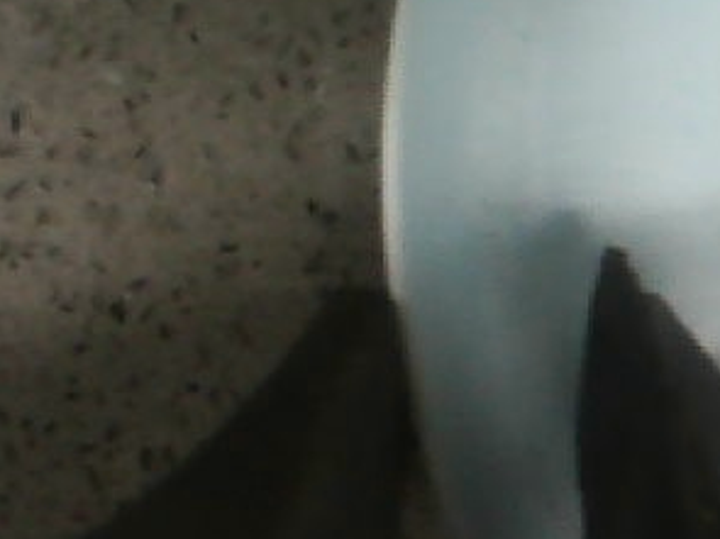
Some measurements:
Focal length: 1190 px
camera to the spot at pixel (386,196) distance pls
12.8 centimetres

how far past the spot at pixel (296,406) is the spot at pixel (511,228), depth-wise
3.2 centimetres

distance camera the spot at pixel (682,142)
13.0 centimetres

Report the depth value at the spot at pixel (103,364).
13.3 centimetres

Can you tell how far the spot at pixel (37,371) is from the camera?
13.4 centimetres

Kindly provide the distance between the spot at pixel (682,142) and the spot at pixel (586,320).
2.2 centimetres

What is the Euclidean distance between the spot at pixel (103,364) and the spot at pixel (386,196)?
3.5 centimetres

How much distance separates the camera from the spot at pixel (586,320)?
13.1 centimetres

